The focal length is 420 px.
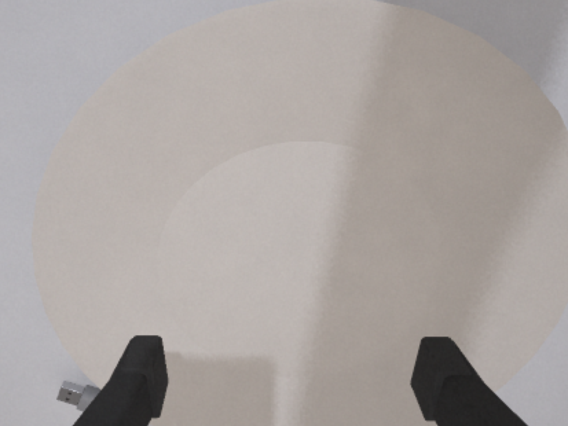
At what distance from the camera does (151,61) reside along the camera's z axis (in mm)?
132

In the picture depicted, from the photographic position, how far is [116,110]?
139mm

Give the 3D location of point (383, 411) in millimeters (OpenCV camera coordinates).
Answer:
(51, 106, 220)

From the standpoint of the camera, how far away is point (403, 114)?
0.508 ft

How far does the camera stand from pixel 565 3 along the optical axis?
0.153 m

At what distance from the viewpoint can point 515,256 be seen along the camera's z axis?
181 millimetres

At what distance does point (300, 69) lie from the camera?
0.142m

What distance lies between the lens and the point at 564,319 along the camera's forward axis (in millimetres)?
216

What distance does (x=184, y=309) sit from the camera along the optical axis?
0.196m

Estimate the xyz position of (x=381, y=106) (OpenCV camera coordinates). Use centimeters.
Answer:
(3.3, -3.7, 15.3)

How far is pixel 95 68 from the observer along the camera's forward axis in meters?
0.150

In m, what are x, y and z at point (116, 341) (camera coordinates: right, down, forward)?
(-0.081, 0.062, 0.190)
